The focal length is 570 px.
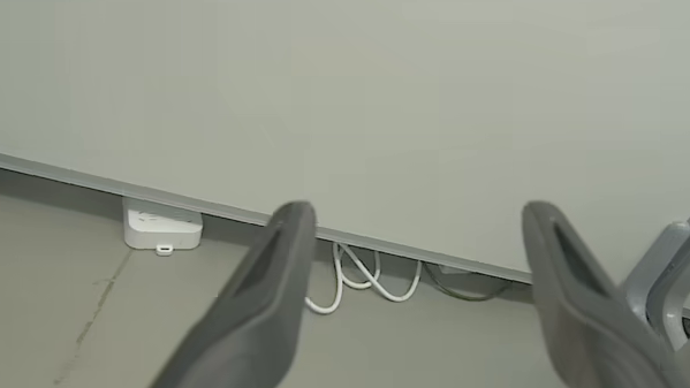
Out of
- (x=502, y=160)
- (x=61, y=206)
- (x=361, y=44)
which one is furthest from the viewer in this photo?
(x=61, y=206)

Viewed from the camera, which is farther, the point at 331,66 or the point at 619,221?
the point at 619,221

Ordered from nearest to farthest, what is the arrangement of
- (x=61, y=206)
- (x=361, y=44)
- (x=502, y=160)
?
(x=361, y=44) < (x=502, y=160) < (x=61, y=206)

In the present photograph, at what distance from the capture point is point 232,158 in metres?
0.724

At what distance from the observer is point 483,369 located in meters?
0.775

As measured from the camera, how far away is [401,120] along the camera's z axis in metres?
0.686

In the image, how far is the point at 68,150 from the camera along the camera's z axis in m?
0.724

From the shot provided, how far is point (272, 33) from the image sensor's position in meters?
0.627

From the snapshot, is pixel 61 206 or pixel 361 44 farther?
pixel 61 206

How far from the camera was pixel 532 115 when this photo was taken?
677 mm

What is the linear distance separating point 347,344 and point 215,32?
41.2cm

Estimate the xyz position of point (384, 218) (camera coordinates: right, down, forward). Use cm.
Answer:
(5.4, 3.3, 77.7)

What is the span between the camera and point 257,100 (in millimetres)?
676

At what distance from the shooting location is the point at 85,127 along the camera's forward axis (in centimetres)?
70.4

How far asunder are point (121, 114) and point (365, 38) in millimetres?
296

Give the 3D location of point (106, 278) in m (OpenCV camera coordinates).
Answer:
(-0.282, 0.100, 0.731)

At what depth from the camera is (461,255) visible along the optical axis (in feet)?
2.681

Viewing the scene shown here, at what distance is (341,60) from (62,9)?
288mm

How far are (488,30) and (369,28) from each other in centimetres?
13.4

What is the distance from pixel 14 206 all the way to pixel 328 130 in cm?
41.3

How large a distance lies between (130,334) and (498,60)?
1.705 ft

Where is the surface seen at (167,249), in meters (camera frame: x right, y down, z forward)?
(-0.230, 0.072, 0.790)
